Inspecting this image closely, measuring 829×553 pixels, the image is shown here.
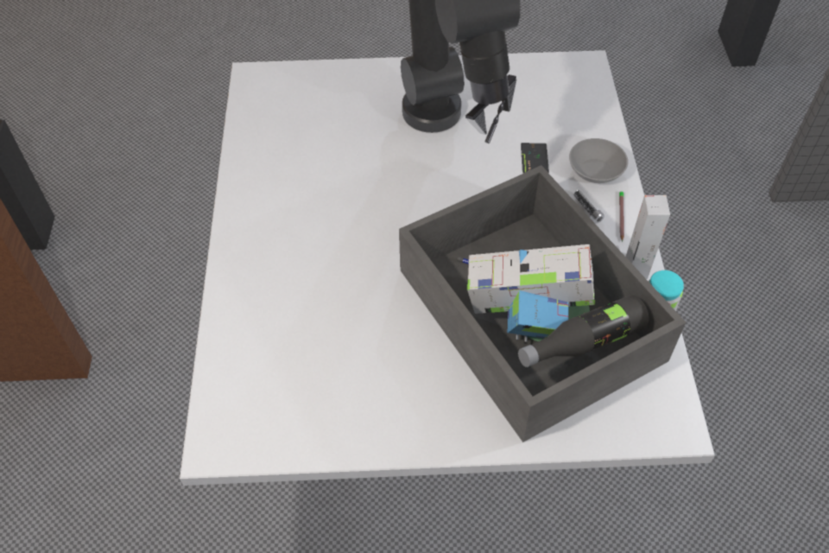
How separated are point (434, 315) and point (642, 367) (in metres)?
0.363

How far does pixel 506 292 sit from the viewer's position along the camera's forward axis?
4.697 ft

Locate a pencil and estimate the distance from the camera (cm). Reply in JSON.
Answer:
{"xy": [622, 215], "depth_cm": 166.0}

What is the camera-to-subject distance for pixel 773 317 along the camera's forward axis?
2.531 meters

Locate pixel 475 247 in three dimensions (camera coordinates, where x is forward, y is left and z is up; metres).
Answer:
(1.623, -0.114, 0.054)

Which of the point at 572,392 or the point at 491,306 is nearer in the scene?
the point at 572,392

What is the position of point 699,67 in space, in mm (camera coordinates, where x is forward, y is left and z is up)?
(3195, -1050, 769)

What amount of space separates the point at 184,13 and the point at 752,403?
8.261 feet

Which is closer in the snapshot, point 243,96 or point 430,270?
point 430,270

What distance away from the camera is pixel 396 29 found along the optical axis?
131.45 inches

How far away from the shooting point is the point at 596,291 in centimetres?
156.0

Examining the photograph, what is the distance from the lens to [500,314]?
1.532 meters

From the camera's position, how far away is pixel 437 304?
148.3cm

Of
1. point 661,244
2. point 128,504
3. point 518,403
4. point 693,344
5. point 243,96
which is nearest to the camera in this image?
point 518,403

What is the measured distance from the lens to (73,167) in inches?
114.67

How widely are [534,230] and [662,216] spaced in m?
0.278

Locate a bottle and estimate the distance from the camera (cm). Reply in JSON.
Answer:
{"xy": [590, 331], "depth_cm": 136.9}

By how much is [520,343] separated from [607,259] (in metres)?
0.208

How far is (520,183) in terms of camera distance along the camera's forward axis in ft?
5.154
